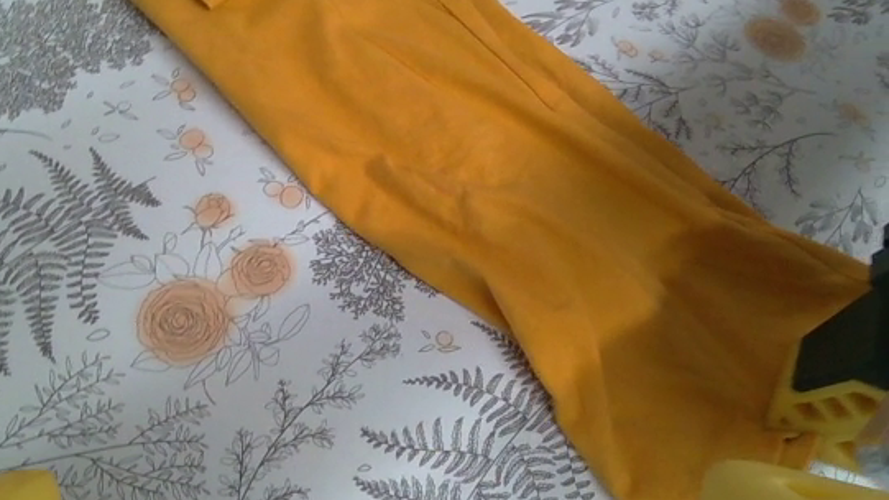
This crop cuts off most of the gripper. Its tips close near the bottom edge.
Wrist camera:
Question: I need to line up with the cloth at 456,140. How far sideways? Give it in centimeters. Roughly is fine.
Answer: 4 centimeters to the right.

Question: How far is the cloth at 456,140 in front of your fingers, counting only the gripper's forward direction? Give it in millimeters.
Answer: About 257 millimeters.

